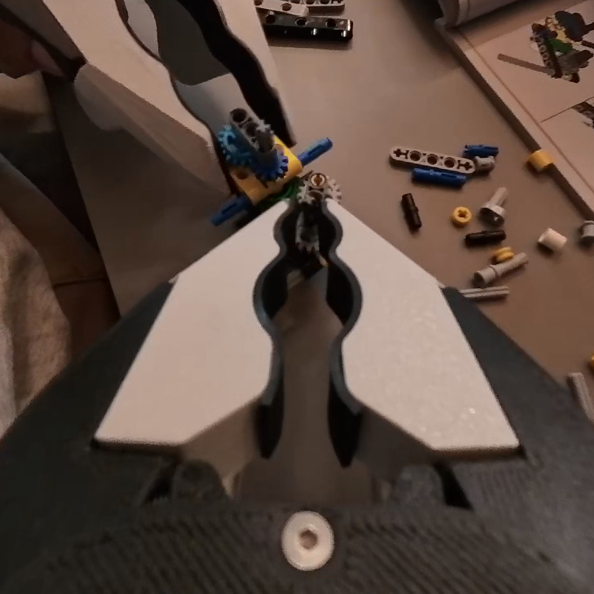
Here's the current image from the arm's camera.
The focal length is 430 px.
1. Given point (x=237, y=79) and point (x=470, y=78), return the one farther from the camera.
Point (x=470, y=78).
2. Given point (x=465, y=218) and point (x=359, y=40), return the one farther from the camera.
Point (x=359, y=40).
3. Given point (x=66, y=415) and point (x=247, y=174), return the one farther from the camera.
Point (x=247, y=174).
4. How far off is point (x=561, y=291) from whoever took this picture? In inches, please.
Roughly 7.1 inches.
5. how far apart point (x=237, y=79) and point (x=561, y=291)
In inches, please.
Roughly 6.3 inches.
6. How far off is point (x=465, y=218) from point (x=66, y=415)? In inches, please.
Roughly 6.5 inches.
